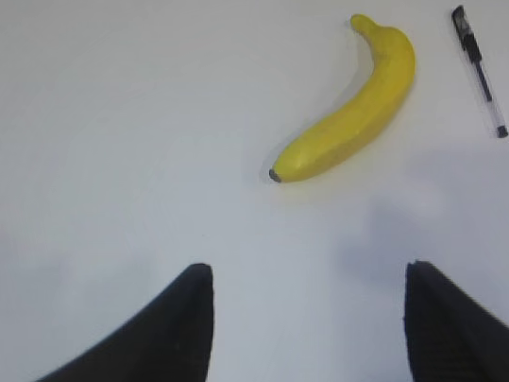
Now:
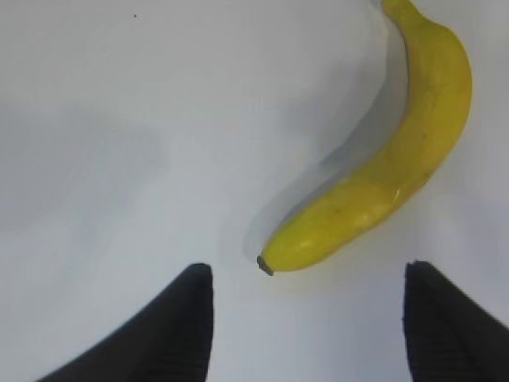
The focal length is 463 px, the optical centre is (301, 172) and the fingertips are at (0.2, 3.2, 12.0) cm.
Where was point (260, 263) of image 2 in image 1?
[271, 174]
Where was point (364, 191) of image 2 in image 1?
[347, 121]
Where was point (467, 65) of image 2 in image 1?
[410, 44]
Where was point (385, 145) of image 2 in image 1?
[356, 92]
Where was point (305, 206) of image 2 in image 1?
[302, 135]
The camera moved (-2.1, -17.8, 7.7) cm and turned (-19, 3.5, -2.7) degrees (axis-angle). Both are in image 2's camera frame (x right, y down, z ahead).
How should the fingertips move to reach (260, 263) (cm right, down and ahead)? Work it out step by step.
Match in image 1: (271, 174)
Lens distortion: small
With the camera's turn undone = (271, 174) rotated by (19, -3.5, 2.7) degrees = (243, 12)
Disparity in y = 12 − 263 = -251 px
Pixels from centre = 12 − 172 = -160 px
Depth = (focal length × move down − pixels from centre × move ahead) ÷ disparity = (463 × (-17.8) − (-160) × 7.7) ÷ (-251) = (-8241.4 − (-1232)) ÷ (-251) = -7009.4 ÷ (-251) = 27.9 cm
Right of the camera = (x − centre x) × depth ÷ focal length = (260 − 301) × 27.9 ÷ 463 = -2.5 cm
Down from the camera = (y − centre y) × depth ÷ focal length = (263 − 172) × 27.9 ÷ 463 = 5.5 cm
Offset = (right, down, depth) − fingertips = (-2.5, 5.5, 27.9) − (0.2, 3.2, 12.0) = (-2.7, 2.3, 15.9) cm
Between the fingers? no
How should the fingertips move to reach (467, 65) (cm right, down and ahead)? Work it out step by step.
Match in image 1: (410, 44)
Lens distortion: small
With the camera's turn undone = (410, 44) rotated by (19, -3.5, 2.7) degrees = (406, -136)
Disparity in y = -136 − 65 = -201 px
Pixels from centre = -136 − 172 = -308 px
Depth = (focal length × move down − pixels from centre × move ahead) ÷ disparity = (463 × (-17.8) − (-308) × 7.7) ÷ (-201) = (-8241.4 − (-2371.6)) ÷ (-201) = -5869.8 ÷ (-201) = 29.2 cm
Right of the camera = (x − centre x) × depth ÷ focal length = (467 − 301) × 29.2 ÷ 463 = 10.5 cm
Down from the camera = (y − centre y) × depth ÷ focal length = (65 − 172) × 29.2 ÷ 463 = -6.7 cm
Offset = (right, down, depth) − fingertips = (10.5, -6.7, 29.2) − (0.2, 3.2, 12.0) = (10.3, -9.9, 17.2) cm
Between the fingers? no
